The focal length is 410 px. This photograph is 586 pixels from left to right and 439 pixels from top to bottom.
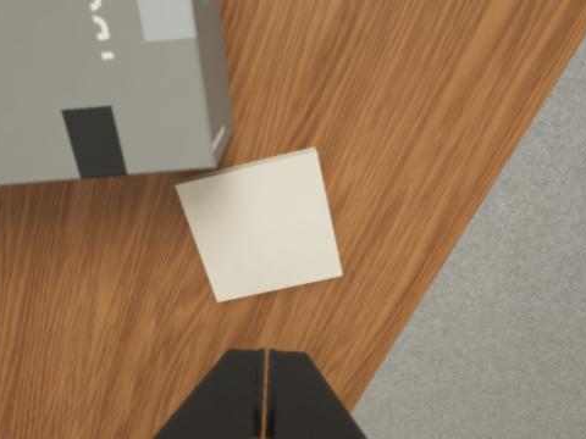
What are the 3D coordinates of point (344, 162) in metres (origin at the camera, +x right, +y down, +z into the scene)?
(0.024, -0.026, 0.192)

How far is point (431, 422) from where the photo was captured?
3.921 feet

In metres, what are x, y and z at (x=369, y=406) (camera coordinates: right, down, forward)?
(0.212, 0.524, 1.160)

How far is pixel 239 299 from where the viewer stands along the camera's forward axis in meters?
0.22

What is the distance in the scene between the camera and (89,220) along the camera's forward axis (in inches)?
7.75

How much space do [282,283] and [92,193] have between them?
102 mm

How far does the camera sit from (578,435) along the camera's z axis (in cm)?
124.3

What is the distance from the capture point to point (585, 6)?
0.561 feet

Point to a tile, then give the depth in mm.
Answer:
(261, 224), 193 mm

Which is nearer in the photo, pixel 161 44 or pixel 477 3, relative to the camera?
pixel 161 44

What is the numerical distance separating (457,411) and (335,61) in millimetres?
1259

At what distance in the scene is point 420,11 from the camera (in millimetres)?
168

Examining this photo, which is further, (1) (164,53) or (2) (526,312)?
(2) (526,312)

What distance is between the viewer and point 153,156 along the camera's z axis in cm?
11.8

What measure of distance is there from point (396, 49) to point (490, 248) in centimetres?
91.1

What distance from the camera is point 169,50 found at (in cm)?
10.7

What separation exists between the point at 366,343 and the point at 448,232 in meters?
0.08
